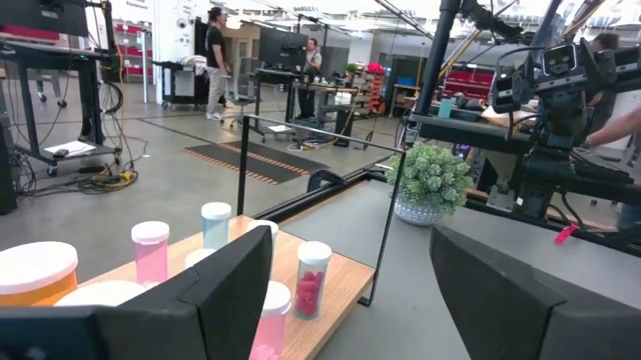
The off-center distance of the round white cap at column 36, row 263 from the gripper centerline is twenty centimetres to the left.
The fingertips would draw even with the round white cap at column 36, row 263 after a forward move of eight centimetres.
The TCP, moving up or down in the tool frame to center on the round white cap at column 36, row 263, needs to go six centimetres down.
